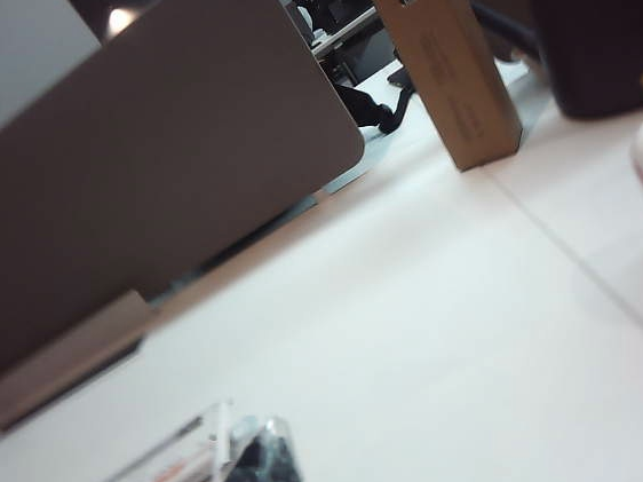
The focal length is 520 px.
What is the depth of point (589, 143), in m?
0.473
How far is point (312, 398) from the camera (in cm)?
40.6
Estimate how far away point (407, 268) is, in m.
0.480
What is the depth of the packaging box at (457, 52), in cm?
50.1
